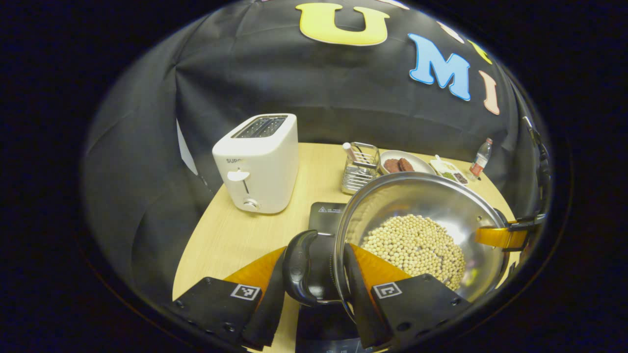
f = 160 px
please estimate depth for the spot at pixel x=249, y=134
A. 8 centimeters B. 19 centimeters C. 12 centimeters D. 30 centimeters
D
Give me the depth of the spot at pixel x=224, y=83.
A. 71 centimeters B. 42 centimeters C. 24 centimeters D. 120 centimeters
B
Say the depth of the spot at pixel x=429, y=158.
A. 267 centimeters B. 124 centimeters C. 58 centimeters
C
Can you tell me which is farther away, the spot at pixel x=260, y=205 or the spot at pixel x=409, y=189?
A. the spot at pixel x=409, y=189 B. the spot at pixel x=260, y=205
B
Let me know the depth of the spot at pixel x=356, y=108.
A. 33 centimeters B. 51 centimeters
B
Range to the spot at pixel x=403, y=136?
A. 189 centimeters B. 56 centimeters C. 347 centimeters D. 103 centimeters
B
